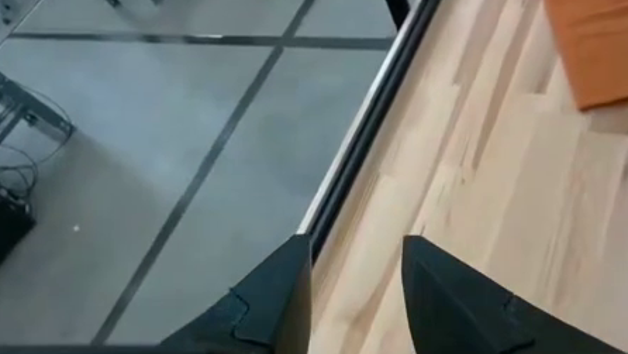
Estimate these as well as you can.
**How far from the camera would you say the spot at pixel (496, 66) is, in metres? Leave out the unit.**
0.567

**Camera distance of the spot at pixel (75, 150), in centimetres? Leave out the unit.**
269.0

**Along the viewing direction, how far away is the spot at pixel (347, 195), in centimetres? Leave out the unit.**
56.5

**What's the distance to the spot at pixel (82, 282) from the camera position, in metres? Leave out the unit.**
2.032

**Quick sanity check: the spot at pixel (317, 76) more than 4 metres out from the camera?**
No

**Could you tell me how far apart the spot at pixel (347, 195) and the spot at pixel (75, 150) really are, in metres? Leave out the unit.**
2.575

